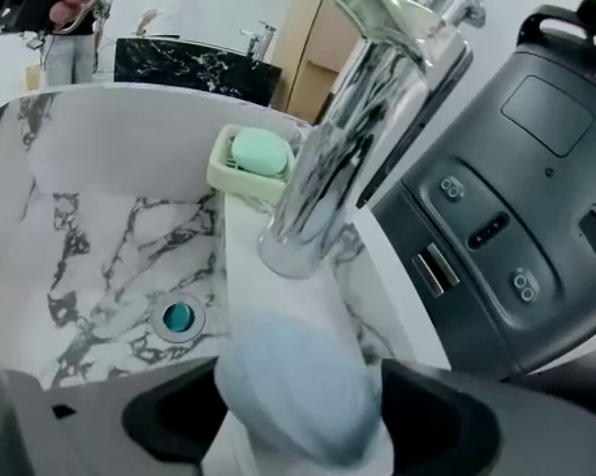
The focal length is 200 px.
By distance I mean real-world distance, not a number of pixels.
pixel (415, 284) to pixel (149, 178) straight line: 53.7 centimeters
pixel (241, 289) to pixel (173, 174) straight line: 25.0 centimeters
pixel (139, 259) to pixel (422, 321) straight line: 29.9 centimeters
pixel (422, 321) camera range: 9.8 centimeters
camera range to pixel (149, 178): 25.5 centimeters
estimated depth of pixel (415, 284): 38.8 centimeters
